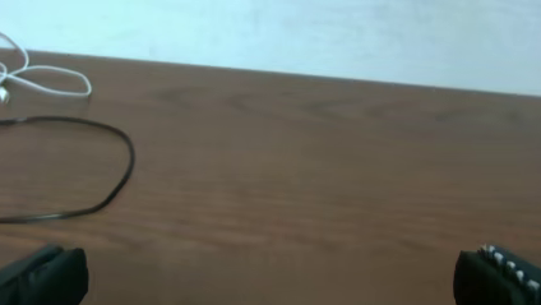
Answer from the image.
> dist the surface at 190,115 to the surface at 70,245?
around 222mm
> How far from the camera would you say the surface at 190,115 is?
around 508mm
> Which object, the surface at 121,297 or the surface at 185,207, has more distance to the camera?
the surface at 185,207
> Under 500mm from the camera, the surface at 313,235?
yes
